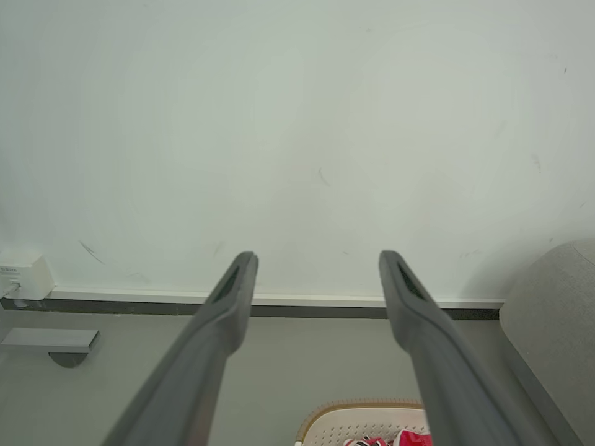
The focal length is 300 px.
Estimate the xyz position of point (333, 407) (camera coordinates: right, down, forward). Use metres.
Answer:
(0.052, 0.263, 0.413)

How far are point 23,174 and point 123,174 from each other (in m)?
0.192

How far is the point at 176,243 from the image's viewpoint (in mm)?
659

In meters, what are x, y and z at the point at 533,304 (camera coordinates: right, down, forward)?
(0.453, 0.156, 0.543)

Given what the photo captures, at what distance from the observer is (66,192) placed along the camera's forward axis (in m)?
0.597

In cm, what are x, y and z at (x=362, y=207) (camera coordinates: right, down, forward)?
(13.7, -3.3, 62.5)

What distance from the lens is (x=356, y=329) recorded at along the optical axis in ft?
2.424

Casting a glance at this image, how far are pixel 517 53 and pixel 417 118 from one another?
0.625 feet

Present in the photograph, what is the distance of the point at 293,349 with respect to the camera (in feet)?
2.228

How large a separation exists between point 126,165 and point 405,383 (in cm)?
70.7

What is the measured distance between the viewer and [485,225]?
0.655 metres

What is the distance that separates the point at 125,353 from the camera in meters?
0.642

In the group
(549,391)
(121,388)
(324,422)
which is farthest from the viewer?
(121,388)

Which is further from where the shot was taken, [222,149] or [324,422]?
[222,149]

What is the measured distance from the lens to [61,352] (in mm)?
568

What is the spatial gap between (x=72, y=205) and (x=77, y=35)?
308 mm

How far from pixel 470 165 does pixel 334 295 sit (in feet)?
1.366

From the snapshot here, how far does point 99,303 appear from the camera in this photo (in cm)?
71.9

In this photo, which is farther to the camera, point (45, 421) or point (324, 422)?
point (45, 421)

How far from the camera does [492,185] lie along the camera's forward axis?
1.993 ft

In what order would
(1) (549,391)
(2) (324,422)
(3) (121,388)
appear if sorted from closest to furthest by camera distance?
(2) (324,422) < (1) (549,391) < (3) (121,388)

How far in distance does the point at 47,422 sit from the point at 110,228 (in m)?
0.363
